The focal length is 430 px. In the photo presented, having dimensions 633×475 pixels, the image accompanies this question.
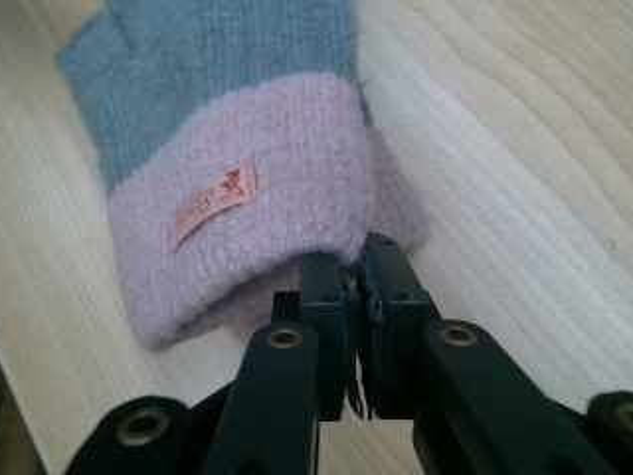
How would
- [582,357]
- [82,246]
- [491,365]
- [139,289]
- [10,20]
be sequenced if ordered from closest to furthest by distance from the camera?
[491,365] < [139,289] < [582,357] < [82,246] < [10,20]

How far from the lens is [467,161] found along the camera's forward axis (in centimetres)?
17.4

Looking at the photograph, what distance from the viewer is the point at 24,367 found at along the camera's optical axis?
0.165 m

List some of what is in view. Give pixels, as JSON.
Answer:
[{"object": "pink cuff", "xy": [228, 246]}]

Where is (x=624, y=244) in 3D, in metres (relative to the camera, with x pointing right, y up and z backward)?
(0.116, -0.003, -0.162)

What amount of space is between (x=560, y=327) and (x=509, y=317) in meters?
0.018

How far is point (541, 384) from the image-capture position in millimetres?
152

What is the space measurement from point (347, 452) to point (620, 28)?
205mm

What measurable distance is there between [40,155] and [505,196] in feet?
0.648

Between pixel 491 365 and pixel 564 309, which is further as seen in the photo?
pixel 564 309

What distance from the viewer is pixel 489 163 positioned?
6.81 inches

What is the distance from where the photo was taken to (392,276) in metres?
0.084

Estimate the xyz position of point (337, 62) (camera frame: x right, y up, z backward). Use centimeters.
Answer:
(0.6, 5.3, -12.9)

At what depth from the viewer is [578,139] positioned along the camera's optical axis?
0.568ft

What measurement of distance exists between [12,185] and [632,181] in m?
0.256

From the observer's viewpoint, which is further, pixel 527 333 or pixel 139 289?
pixel 527 333

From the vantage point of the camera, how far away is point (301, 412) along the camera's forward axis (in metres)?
0.054

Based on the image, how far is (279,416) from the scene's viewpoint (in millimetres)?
53
